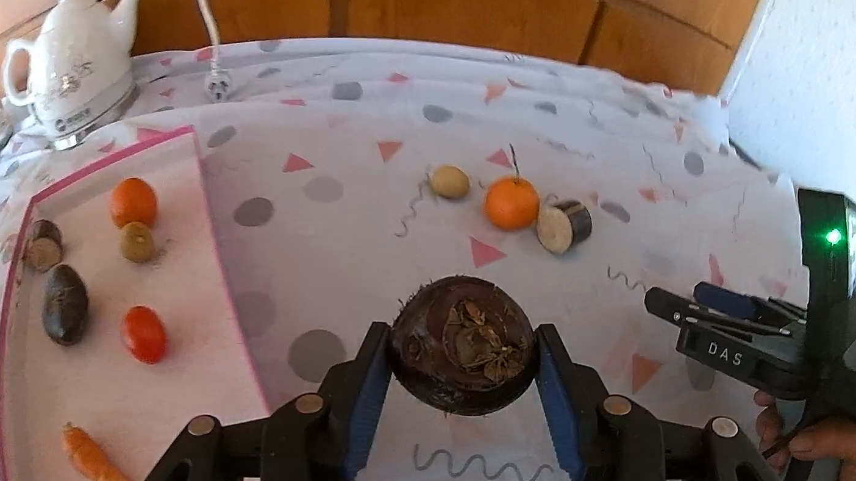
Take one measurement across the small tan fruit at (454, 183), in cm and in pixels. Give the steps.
Physical size ≈ 3.2 cm
Endpoints: (430, 175), (468, 188)
Apparent size = √((468 - 430)² + (188 - 175)²) = 40 px
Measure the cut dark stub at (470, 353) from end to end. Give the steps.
Physical size ≈ 4.3 cm
Endpoints: (407, 302), (521, 394)
Apparent size = √((521 - 407)² + (394 - 302)²) = 146 px
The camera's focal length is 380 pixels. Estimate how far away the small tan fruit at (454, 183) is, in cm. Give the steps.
Depth = focal length × physical size / apparent size = 380 × 3.2 / 40 = 30.4 cm
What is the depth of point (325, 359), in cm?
17.8
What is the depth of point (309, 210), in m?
0.250
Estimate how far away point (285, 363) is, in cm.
17.0
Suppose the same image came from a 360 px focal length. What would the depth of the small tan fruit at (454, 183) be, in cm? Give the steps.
Depth = focal length × physical size / apparent size = 360 × 3.2 / 40 = 28.8 cm
